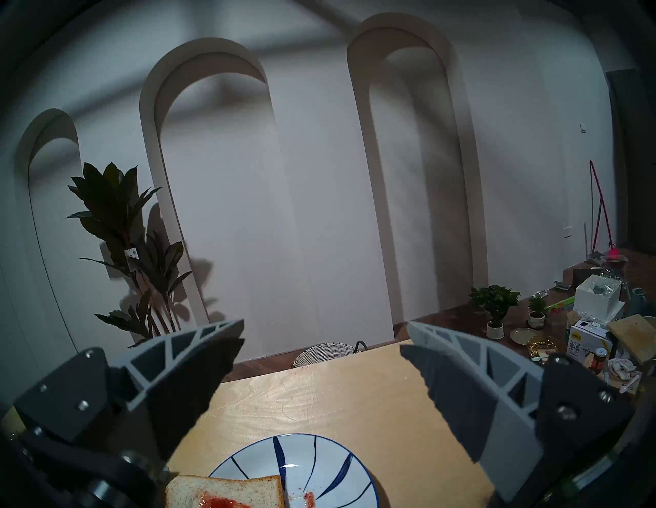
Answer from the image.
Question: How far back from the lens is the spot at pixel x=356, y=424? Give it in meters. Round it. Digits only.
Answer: 0.3

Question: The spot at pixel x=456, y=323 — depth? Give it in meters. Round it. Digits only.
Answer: 1.8

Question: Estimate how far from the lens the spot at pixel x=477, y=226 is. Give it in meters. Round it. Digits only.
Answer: 1.8

